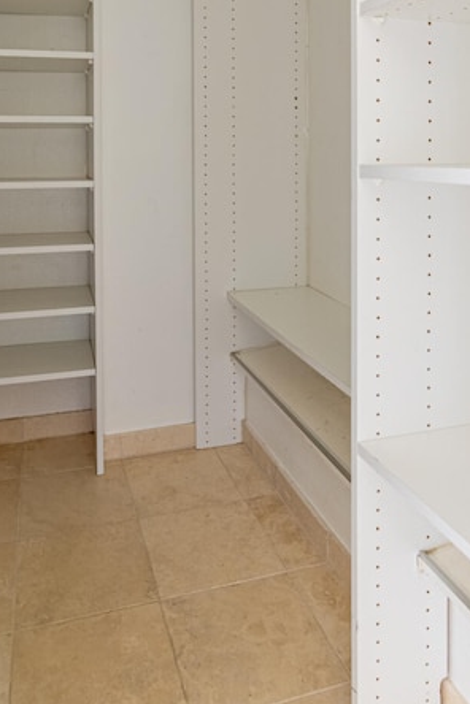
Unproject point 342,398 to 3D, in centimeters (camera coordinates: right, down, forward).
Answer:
(31, 10, 184)

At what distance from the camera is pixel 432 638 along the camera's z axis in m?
1.32

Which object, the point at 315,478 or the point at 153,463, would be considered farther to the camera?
the point at 153,463

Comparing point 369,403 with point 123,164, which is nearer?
point 369,403

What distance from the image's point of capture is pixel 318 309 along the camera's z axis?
6.76 ft

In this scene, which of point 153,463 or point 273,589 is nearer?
point 273,589

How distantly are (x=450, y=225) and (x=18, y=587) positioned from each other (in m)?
1.40

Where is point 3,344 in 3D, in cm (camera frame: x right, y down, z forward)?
(-91, -6, 247)

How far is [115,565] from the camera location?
1819mm

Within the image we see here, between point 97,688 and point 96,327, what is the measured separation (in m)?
1.08

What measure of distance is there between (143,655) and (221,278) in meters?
1.17

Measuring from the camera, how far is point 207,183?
2125 millimetres

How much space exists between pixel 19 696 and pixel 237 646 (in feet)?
1.50

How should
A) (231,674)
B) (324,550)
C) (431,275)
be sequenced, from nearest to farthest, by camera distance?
(431,275)
(231,674)
(324,550)

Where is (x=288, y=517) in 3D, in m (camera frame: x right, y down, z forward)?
(0.16, 0.46, 2.02)

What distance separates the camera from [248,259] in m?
2.26

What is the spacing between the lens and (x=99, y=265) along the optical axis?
208 cm

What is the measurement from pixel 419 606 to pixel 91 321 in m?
1.67

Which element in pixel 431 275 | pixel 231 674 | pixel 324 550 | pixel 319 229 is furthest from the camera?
pixel 319 229

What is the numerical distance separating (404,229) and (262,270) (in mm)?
1223

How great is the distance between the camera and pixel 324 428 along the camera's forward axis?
1.65 m

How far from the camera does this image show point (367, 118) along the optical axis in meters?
1.01

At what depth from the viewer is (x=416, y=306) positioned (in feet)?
3.72
